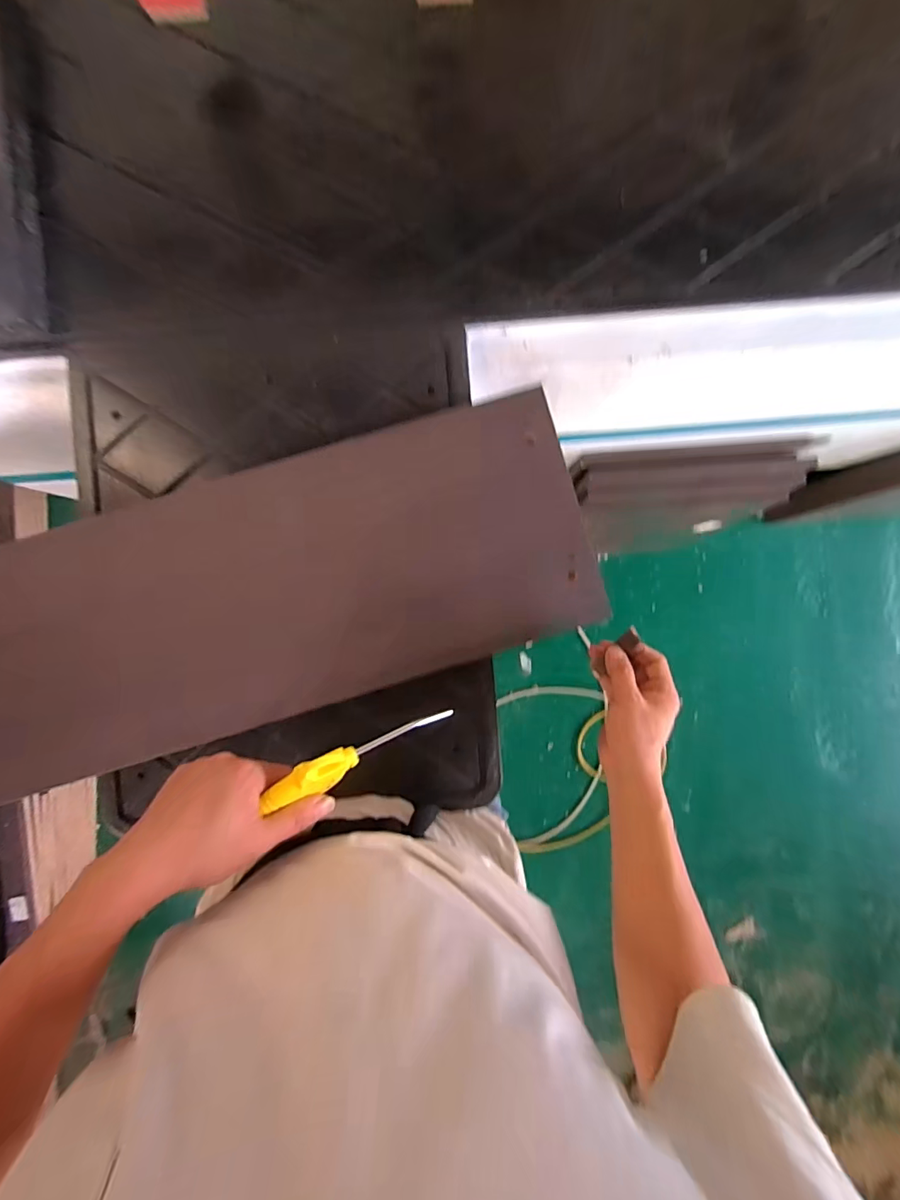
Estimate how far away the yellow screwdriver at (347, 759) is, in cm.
40.7
